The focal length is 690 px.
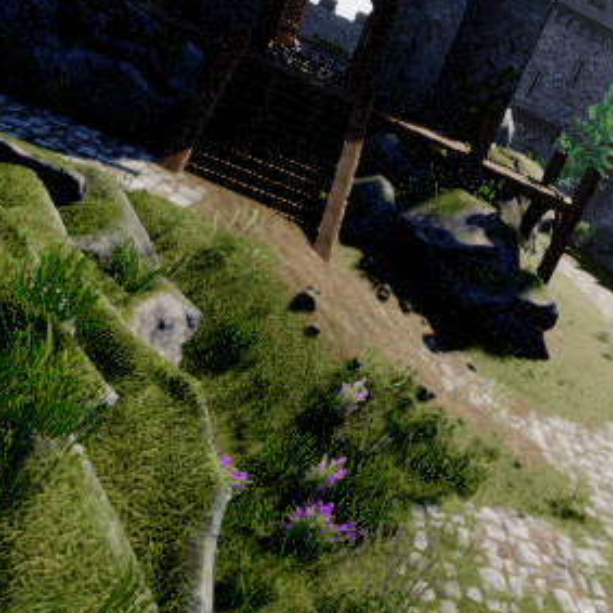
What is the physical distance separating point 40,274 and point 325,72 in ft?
84.6

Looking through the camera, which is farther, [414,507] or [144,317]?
[414,507]

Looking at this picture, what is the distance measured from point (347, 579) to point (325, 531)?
0.59 meters

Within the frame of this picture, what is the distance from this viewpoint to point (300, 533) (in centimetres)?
825

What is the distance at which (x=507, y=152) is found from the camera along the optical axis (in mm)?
21619

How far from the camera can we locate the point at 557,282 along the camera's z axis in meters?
27.3

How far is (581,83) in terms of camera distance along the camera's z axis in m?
51.2

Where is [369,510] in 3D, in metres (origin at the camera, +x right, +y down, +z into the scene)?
(0.83, 2.59, 8.76)

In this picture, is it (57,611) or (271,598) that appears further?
(271,598)

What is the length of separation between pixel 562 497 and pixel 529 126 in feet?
152

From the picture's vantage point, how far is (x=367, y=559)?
8.35 metres

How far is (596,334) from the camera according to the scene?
22.3 metres

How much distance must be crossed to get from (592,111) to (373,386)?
4037cm

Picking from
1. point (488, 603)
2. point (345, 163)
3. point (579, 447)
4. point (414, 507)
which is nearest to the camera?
point (488, 603)

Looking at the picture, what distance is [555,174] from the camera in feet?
64.5

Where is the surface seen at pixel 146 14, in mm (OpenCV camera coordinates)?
(-3004, -5805, 15095)

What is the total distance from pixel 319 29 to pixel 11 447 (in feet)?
177

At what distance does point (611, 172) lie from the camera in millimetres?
56041

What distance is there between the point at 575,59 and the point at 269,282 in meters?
48.1

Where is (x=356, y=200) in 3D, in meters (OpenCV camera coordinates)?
(1.14, -2.25, 14.97)

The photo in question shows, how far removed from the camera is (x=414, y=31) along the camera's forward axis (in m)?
18.3

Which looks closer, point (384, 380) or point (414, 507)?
point (414, 507)

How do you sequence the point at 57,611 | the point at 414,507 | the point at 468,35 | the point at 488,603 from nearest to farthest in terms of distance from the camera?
the point at 57,611, the point at 488,603, the point at 414,507, the point at 468,35
